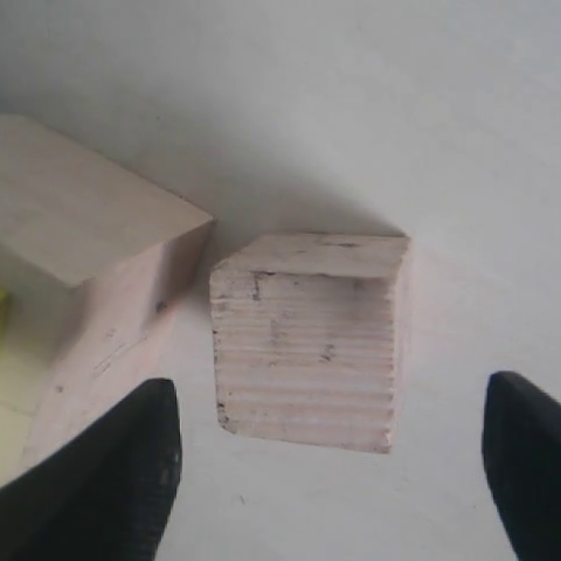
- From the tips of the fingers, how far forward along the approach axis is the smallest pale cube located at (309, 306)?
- Around 3.5 centimetres
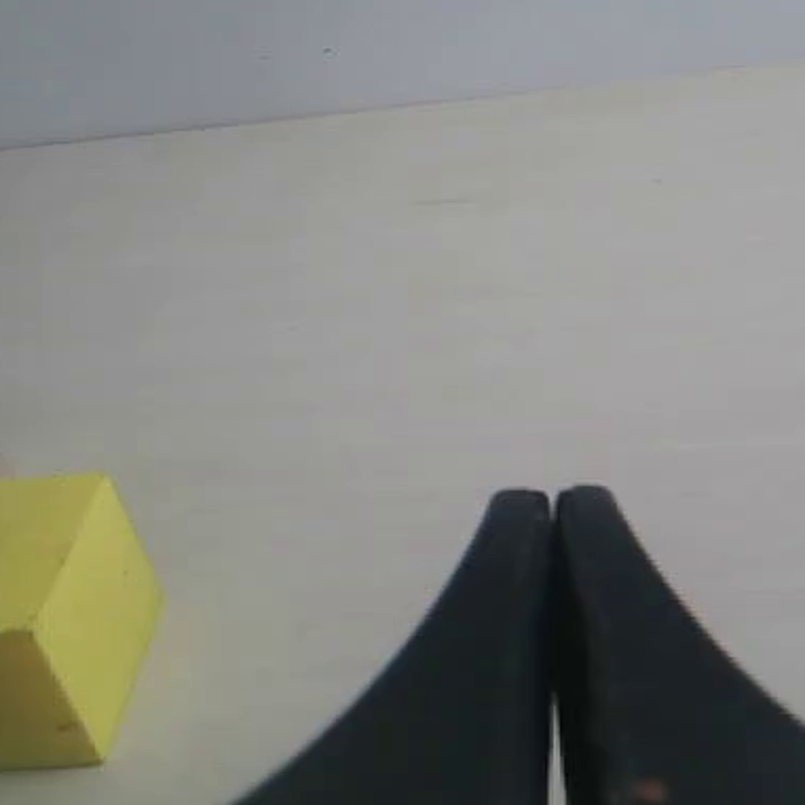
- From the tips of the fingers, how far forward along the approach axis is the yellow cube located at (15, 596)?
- Around 13.0 centimetres
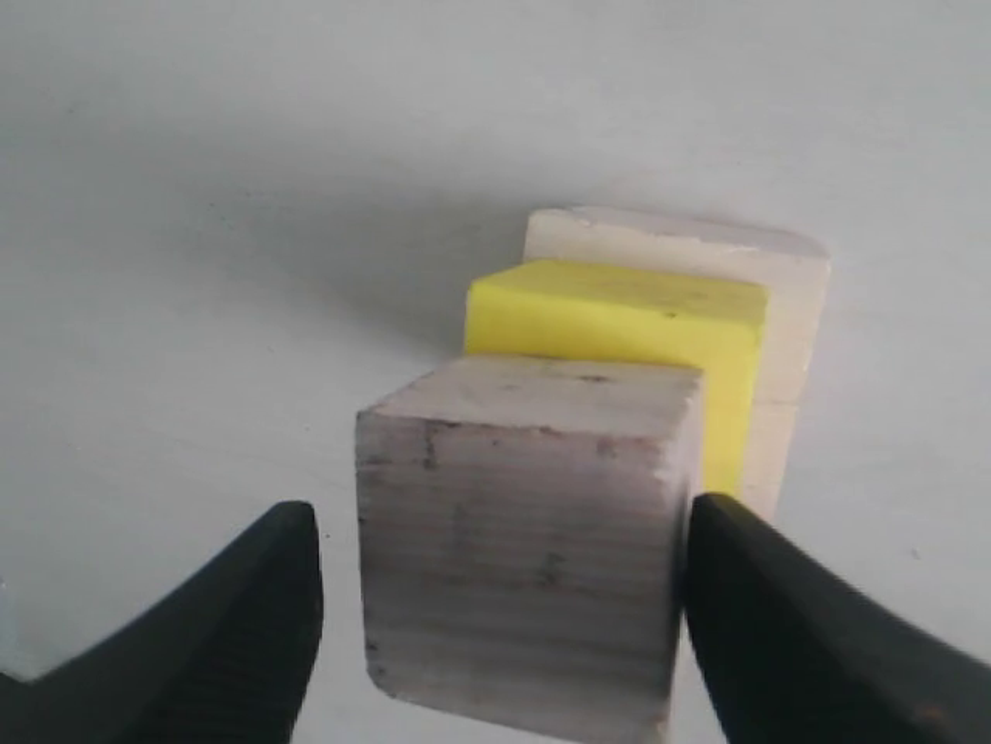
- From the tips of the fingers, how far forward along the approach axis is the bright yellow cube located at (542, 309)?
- Around 5.0 centimetres
